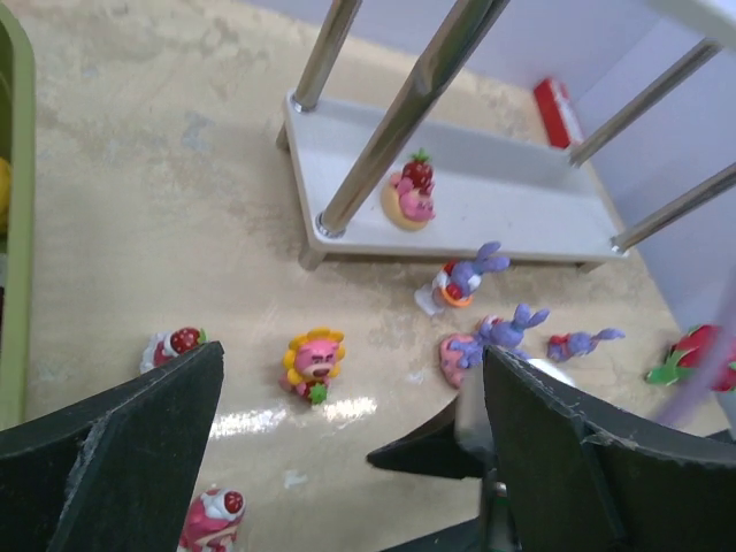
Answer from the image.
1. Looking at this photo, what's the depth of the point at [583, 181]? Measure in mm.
About 699 millimeters.
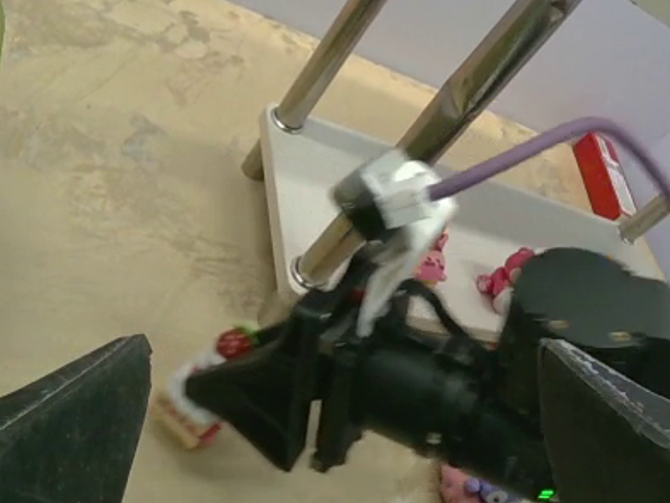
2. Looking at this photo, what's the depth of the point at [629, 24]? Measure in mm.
About 873 millimeters.
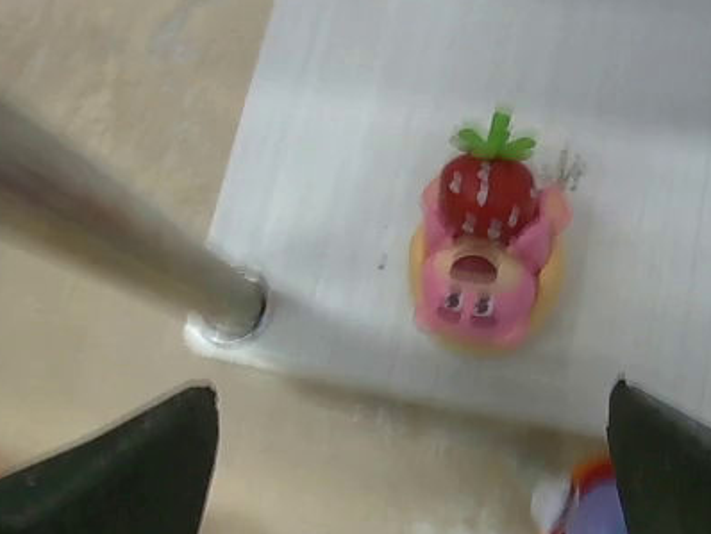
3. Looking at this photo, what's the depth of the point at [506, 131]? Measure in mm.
About 207 millimeters.
